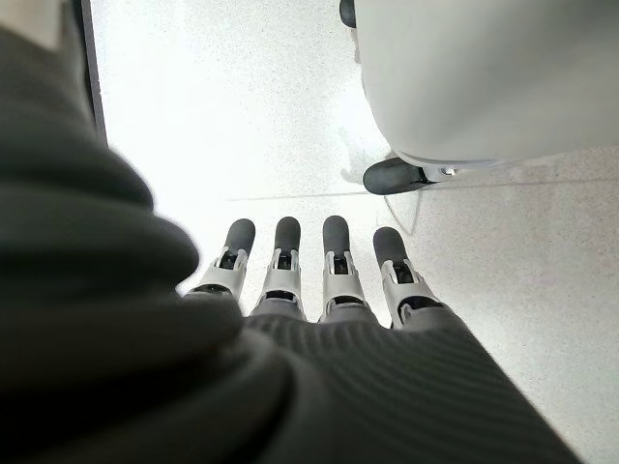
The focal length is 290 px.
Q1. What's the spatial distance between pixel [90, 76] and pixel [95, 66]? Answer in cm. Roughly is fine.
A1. Roughly 2 cm.

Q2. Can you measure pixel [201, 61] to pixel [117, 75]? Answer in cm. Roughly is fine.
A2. That's roughly 16 cm.

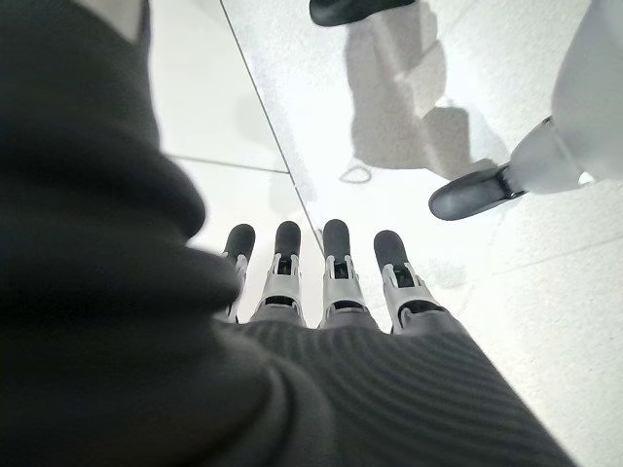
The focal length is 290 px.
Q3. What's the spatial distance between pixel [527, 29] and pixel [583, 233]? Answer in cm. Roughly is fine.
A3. Roughly 30 cm.

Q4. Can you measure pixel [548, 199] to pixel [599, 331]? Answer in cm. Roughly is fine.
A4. That's roughly 22 cm.

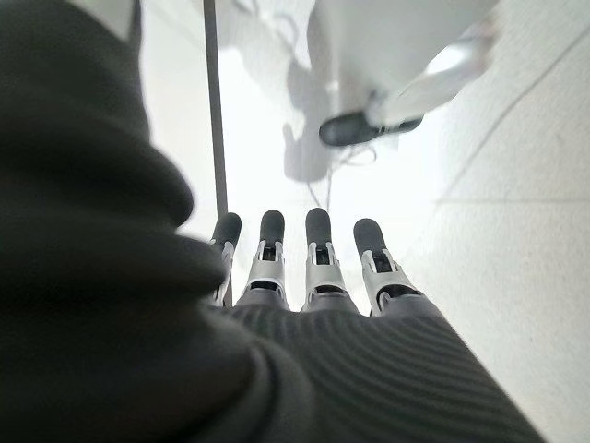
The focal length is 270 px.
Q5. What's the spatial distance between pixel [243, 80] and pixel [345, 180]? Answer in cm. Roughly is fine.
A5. Roughly 28 cm.

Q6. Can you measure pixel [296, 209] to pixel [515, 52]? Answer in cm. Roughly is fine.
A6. That's roughly 42 cm.

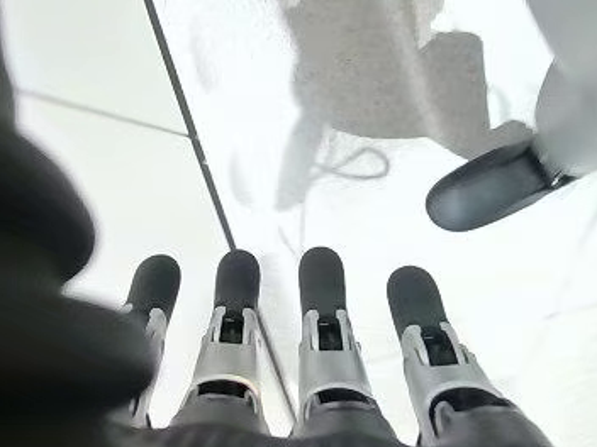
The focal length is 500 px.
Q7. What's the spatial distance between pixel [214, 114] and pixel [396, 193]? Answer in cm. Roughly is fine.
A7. Roughly 21 cm.

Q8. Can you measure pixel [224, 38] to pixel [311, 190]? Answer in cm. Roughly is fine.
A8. That's roughly 18 cm.

